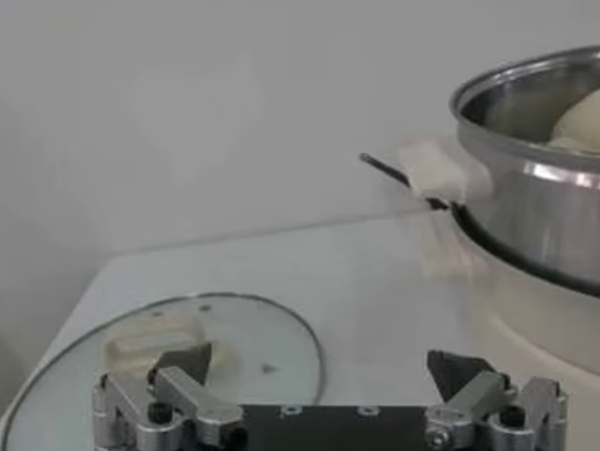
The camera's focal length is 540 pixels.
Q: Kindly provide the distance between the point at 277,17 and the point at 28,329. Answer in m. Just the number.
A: 0.571
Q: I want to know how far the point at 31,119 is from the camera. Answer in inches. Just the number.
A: 25.4
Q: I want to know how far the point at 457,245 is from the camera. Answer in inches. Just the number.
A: 13.6
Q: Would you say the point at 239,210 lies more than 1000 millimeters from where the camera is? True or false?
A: false
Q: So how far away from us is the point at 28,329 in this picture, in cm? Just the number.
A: 78.4
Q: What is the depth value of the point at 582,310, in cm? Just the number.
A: 27.5
